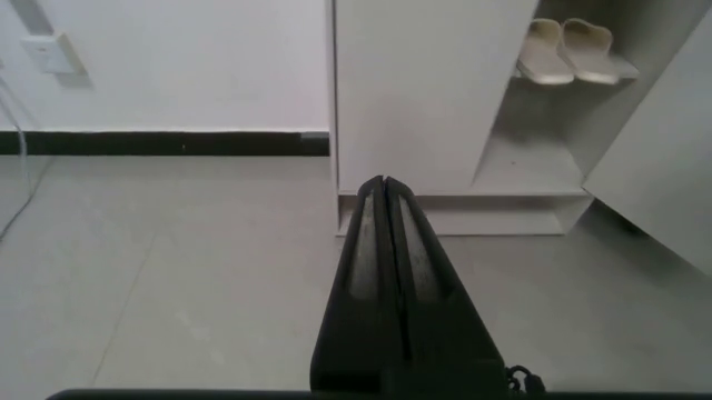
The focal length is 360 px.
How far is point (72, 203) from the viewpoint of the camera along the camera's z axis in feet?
3.105

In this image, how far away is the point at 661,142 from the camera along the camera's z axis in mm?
637

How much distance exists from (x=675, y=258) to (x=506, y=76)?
2.358 feet

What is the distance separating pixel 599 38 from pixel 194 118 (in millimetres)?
956

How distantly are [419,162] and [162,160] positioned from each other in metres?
0.755

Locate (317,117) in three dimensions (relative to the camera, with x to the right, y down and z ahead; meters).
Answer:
(-0.098, -0.237, 0.997)

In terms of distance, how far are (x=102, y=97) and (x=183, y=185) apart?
0.972 feet

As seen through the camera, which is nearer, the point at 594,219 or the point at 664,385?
the point at 664,385

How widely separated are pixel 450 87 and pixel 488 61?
0.069 m

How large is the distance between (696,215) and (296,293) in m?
0.766

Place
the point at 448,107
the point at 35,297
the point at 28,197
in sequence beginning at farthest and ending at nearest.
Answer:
the point at 28,197 > the point at 35,297 > the point at 448,107

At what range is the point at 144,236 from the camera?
0.886 metres

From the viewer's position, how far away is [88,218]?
91.9 cm

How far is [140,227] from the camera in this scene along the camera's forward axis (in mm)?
903

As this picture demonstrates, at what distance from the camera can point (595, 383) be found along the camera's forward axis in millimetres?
685

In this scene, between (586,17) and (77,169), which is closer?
(586,17)

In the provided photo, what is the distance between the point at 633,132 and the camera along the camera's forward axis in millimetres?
669

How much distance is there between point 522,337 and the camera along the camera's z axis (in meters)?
0.753

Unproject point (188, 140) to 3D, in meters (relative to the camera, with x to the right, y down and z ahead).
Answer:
(-0.465, -0.179, 1.028)

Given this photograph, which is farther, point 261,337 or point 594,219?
point 594,219

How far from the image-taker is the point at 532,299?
2.673ft

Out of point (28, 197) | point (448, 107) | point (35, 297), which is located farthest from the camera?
point (28, 197)

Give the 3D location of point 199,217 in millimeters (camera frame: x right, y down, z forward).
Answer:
(-390, 34, 927)
